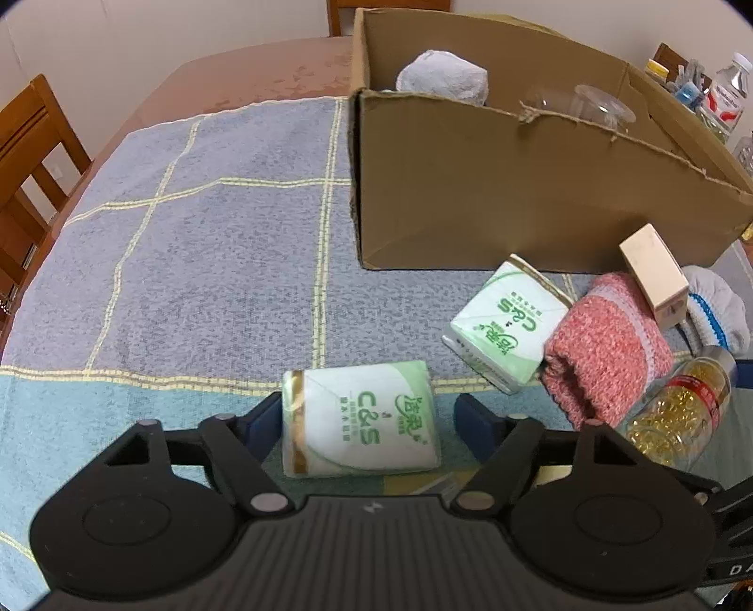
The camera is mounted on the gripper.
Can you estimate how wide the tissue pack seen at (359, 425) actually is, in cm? 6
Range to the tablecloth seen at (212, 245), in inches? 8
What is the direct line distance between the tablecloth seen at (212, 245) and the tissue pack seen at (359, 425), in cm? 15
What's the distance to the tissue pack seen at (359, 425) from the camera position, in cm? 13
